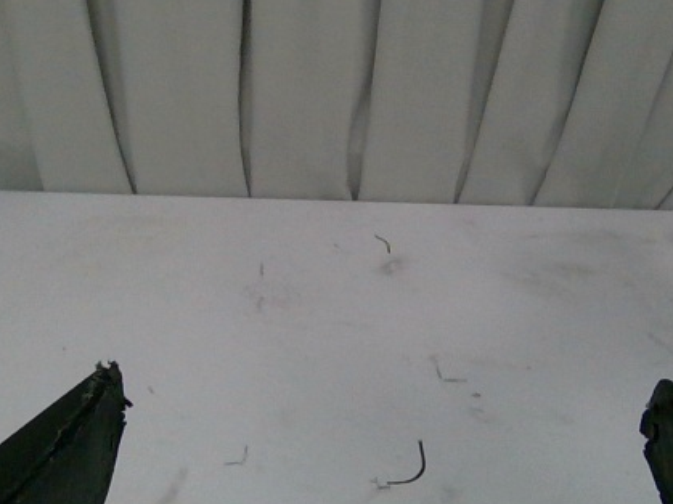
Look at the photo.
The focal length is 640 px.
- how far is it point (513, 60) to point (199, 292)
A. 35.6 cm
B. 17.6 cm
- A
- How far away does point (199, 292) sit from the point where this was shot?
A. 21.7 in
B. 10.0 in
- A
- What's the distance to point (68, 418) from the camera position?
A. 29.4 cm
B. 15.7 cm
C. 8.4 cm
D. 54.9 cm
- C
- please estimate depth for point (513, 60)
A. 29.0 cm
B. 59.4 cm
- B
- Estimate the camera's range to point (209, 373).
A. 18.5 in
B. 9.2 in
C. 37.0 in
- A
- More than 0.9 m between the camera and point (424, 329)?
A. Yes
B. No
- B
